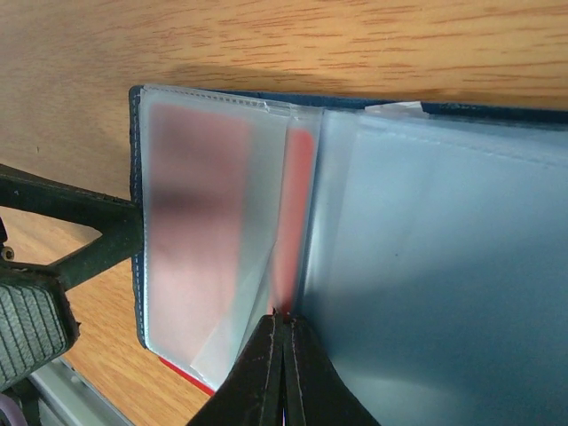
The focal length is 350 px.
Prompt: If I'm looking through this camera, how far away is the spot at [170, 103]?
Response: 0.099 metres

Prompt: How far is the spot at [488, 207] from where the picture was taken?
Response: 0.062 metres

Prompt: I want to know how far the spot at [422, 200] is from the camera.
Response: 0.068 metres

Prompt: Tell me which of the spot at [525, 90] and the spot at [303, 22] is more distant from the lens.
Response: the spot at [303, 22]

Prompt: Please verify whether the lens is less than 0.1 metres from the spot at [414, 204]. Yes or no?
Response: yes

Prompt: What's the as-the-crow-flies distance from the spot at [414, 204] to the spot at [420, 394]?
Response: 0.043 metres

